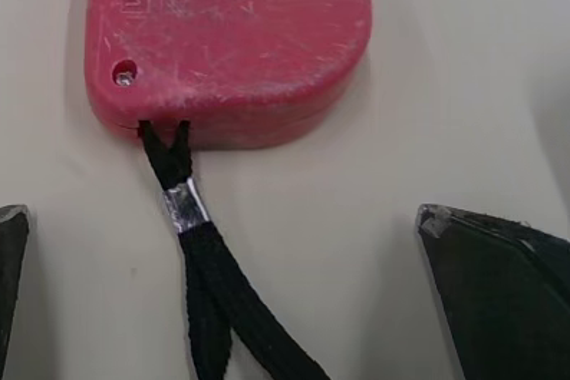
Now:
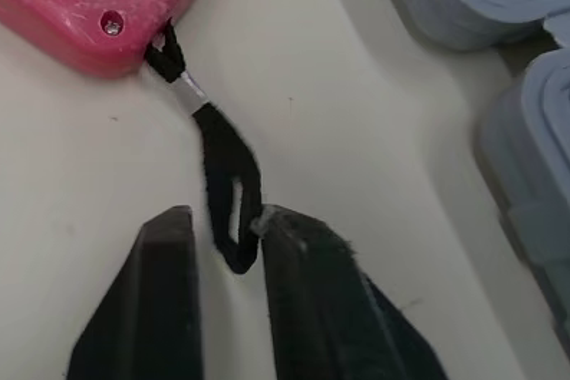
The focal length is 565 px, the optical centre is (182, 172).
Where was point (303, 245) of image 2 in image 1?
on the gripper
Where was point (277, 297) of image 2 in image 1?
on the gripper
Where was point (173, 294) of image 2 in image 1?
on the gripper
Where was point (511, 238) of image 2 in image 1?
out of view
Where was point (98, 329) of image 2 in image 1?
on the gripper
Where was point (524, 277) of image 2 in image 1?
out of view
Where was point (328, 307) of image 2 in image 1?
on the gripper
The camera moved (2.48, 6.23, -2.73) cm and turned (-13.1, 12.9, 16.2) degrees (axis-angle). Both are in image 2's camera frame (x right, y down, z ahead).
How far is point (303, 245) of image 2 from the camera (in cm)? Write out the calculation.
Same point in image 1: it moves with the camera, so can't triangulate
Depth by eye ~ 7.9 cm
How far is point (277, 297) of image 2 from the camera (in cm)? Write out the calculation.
Same point in image 1: it moves with the camera, so can't triangulate
Depth by eye ~ 8.5 cm
